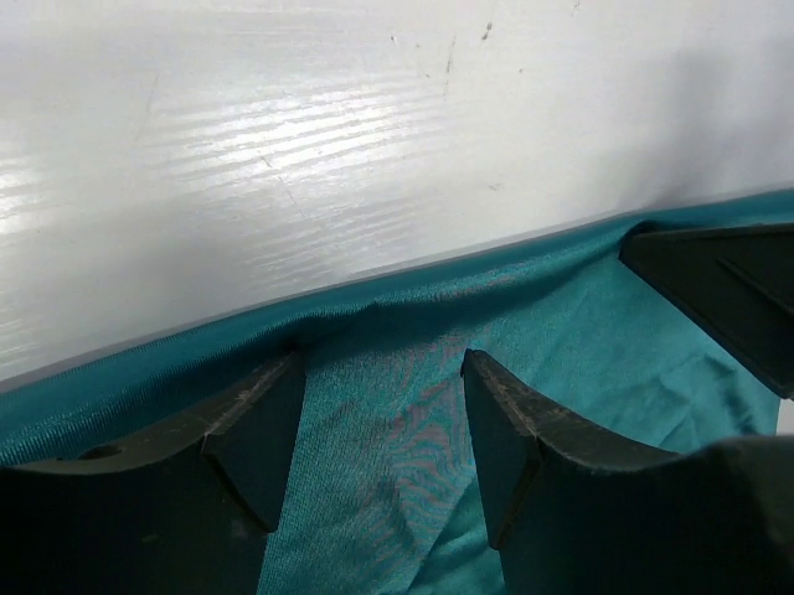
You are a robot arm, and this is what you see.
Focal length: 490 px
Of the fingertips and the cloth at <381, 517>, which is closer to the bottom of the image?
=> the cloth at <381, 517>
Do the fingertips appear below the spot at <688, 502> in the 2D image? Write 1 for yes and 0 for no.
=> 0
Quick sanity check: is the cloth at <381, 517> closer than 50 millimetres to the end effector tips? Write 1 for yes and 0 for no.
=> 0
